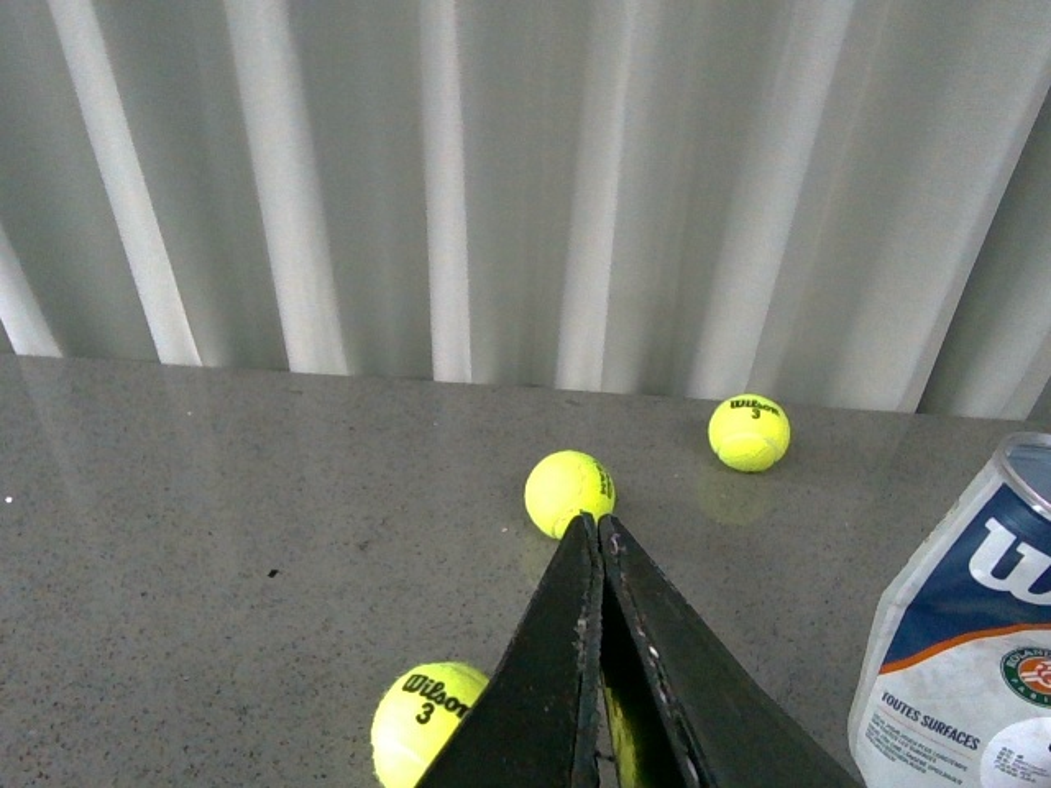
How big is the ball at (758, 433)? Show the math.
Actual size ≈ 6.7 cm
Opposite edges: (708, 433), (789, 433)
Size in the image = 789 - 708 = 81 px
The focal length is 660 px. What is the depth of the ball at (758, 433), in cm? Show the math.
Distance from the camera = focal length × actual size / size in the image = 660 × 6.7 / 81 = 54.6 cm
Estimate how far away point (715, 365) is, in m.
0.677
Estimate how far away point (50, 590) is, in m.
0.425
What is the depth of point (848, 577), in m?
0.480
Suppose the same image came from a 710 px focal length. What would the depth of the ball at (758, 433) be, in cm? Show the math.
Distance from the camera = focal length × actual size / size in the image = 710 × 6.7 / 81 = 58.7 cm
